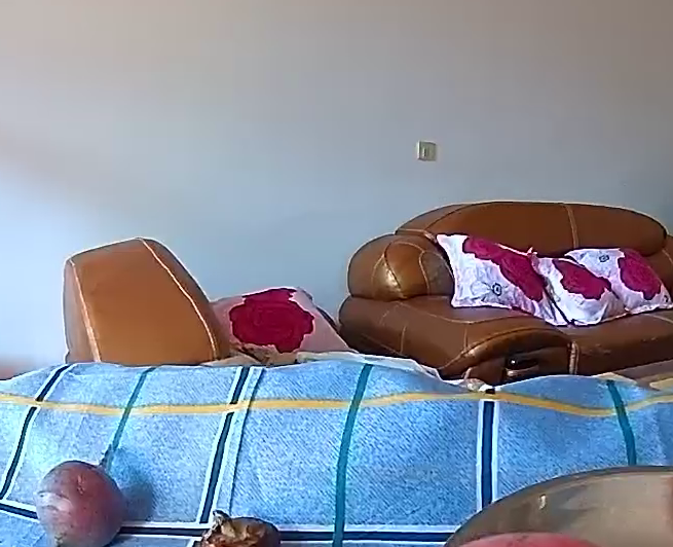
Q1. Which one is farther, camera-wise: the spot at (x=157, y=400) or the spot at (x=661, y=269)? Answer in a sentence.
A1. Given the spot at (x=157, y=400) and the spot at (x=661, y=269), the farther one from the lens is the spot at (x=661, y=269).

Q2. Which one is farther, camera-wise: the spot at (x=642, y=253) or the spot at (x=569, y=396)? Answer in a sentence.
A2. Given the spot at (x=642, y=253) and the spot at (x=569, y=396), the farther one from the lens is the spot at (x=642, y=253).

Q3. Please compute the straight-line distance between the spot at (x=638, y=201) and the spot at (x=157, y=400). Answer in a sentence.
A3. As the crow flies, the spot at (x=638, y=201) to the spot at (x=157, y=400) is 12.2 feet.

Q4. Depth estimate for the spot at (x=515, y=151), please. Answer in a sentence.
A4. Measured from the camera, the spot at (x=515, y=151) is 10.4 feet away.

Q5. Give me the direct distance from the spot at (x=608, y=138) to the spot at (x=569, y=396). Answer in a sentence.
A5. Going straight from the spot at (x=608, y=138) to the spot at (x=569, y=396) covers 11.5 feet.

Q6. What's the range from the camera to the spot at (x=608, y=138)? Answer in a sentence.
A6. The distance between the lens and the spot at (x=608, y=138) is 11.2 feet.

Q7. I need to know: is the spot at (x=638, y=201) over 16 feet from the camera? (Y/N)
A7. N

Q8. Distance between the spot at (x=642, y=253) and the spot at (x=515, y=151) please
Answer in a sentence.
A8. Taking depth into account, the spot at (x=642, y=253) and the spot at (x=515, y=151) are 2.9 feet apart.

